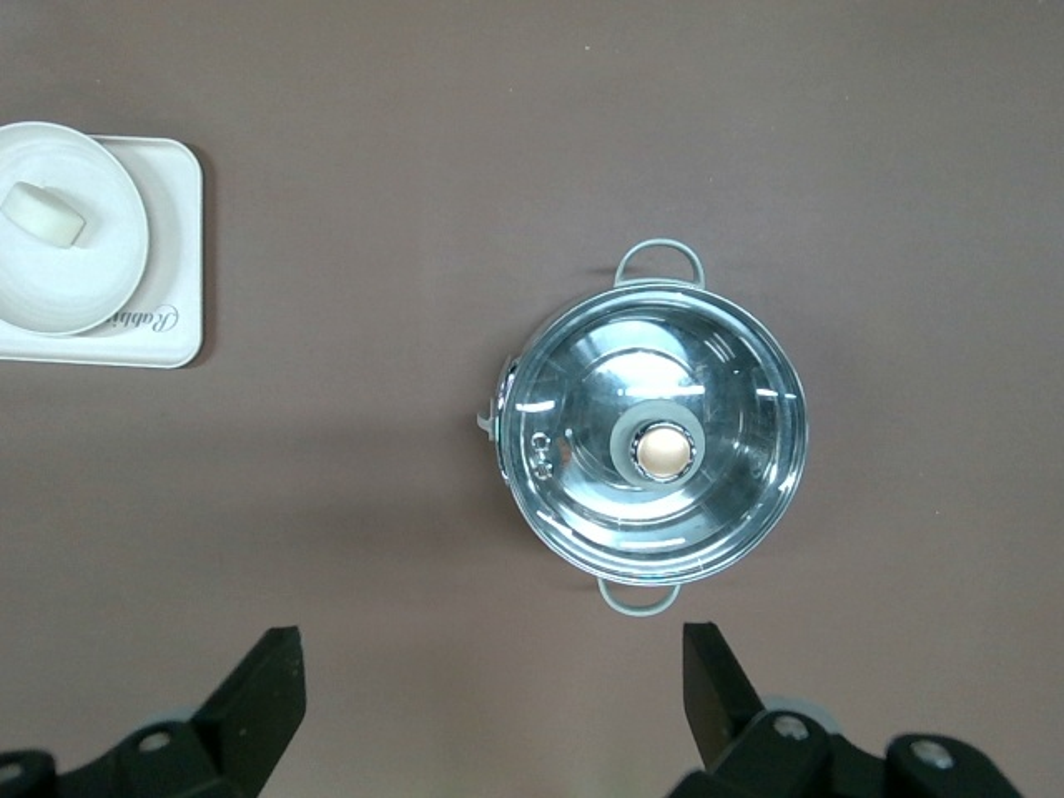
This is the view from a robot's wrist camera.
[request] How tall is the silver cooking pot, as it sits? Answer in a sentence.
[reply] Its top is 7.1 inches up.
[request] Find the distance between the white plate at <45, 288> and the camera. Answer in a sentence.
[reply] It's roughly 24.9 inches from the lens.
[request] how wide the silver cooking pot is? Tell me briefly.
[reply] Best guess: 9.6 inches.
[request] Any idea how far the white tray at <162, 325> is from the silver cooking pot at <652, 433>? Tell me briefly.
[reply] Somewhere around 19.5 inches.
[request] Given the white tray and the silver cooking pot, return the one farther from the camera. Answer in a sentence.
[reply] The white tray is further away.
